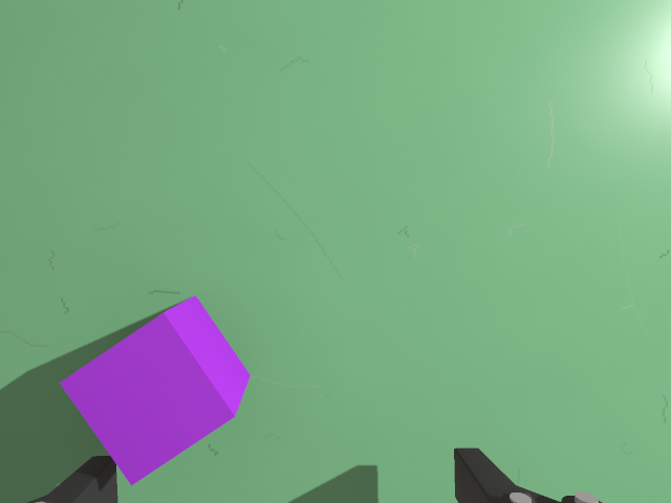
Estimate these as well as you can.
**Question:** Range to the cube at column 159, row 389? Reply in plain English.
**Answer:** Relative to the camera, the cube at column 159, row 389 sits at a depth of 10.8 centimetres.

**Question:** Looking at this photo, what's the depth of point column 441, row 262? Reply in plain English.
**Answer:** The range from the camera to point column 441, row 262 is 14.8 centimetres.

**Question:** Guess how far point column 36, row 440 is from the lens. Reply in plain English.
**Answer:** Point column 36, row 440 has a depth from the camera of 13.9 centimetres.

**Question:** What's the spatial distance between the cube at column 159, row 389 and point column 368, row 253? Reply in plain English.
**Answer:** In the real scene, the cube at column 159, row 389 and point column 368, row 253 are separated by 7.8 centimetres, point to point.

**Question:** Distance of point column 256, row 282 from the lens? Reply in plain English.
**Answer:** From the lens, point column 256, row 282 is about 14.3 centimetres away.

